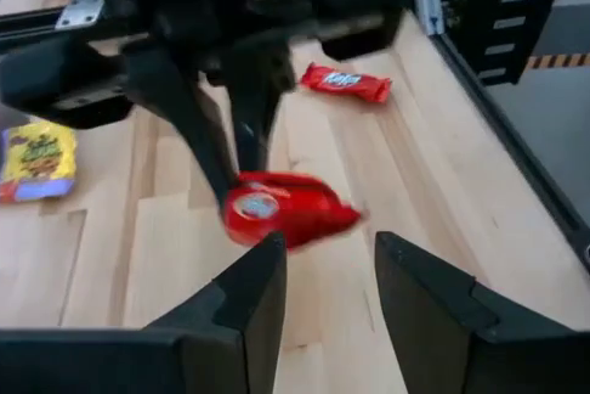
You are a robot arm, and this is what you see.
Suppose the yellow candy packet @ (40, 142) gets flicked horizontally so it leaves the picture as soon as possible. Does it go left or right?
left
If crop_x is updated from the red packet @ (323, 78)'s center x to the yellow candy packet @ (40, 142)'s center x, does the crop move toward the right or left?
left
